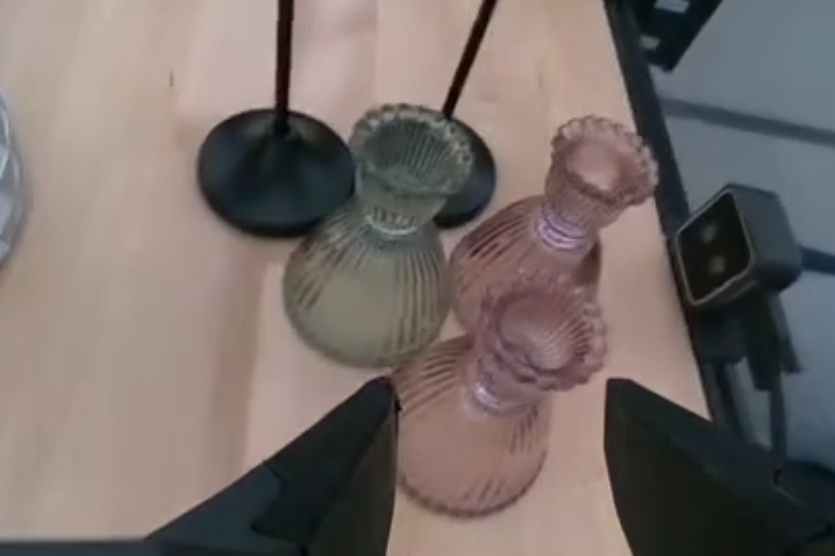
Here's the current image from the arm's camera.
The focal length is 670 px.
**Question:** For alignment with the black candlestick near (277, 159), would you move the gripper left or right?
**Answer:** Hmm, left.

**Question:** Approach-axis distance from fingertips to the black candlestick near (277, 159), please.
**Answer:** Roughly 19.2 cm.

